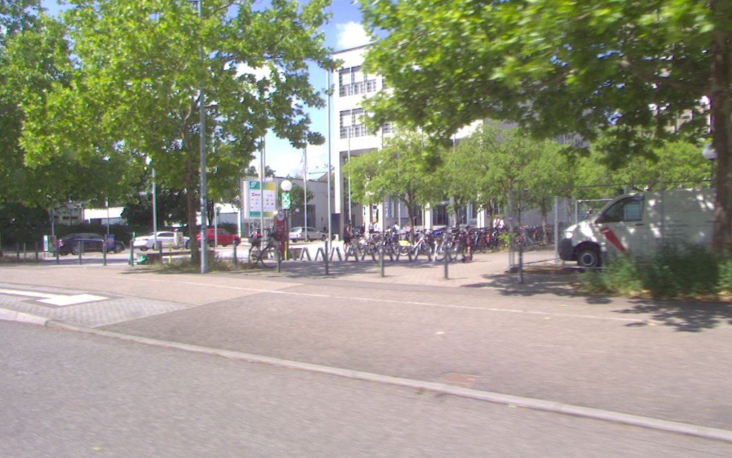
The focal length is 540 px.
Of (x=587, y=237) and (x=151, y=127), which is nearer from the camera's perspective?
(x=587, y=237)

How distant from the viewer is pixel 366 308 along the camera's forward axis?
333 inches

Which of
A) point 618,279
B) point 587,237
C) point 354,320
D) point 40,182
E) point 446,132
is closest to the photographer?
point 354,320

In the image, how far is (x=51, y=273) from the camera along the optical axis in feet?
48.8

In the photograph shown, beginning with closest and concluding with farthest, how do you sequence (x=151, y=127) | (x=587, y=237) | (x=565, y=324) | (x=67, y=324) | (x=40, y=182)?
(x=565, y=324) → (x=67, y=324) → (x=587, y=237) → (x=151, y=127) → (x=40, y=182)

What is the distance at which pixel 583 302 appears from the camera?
27.6 feet

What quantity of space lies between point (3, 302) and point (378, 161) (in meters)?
18.9

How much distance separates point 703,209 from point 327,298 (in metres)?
8.68

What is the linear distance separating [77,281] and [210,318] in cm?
639

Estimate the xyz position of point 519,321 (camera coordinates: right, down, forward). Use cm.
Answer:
(208, 119, 712)

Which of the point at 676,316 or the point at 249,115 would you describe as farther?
the point at 249,115

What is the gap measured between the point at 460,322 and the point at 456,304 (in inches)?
54.2

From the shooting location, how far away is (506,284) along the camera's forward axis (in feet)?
34.4

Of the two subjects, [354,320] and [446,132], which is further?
[446,132]

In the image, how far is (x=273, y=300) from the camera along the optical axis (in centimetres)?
965

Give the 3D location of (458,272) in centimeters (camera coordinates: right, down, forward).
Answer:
(226, 102, 1303)

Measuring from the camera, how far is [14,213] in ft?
153

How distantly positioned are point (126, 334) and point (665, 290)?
26.9ft

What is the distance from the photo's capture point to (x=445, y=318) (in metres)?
7.58

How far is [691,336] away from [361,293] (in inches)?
216

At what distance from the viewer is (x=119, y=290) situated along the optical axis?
11087mm

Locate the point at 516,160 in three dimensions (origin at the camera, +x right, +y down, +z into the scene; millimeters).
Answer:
(7859, -3446, 27577)

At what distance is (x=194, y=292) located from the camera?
35.2 ft
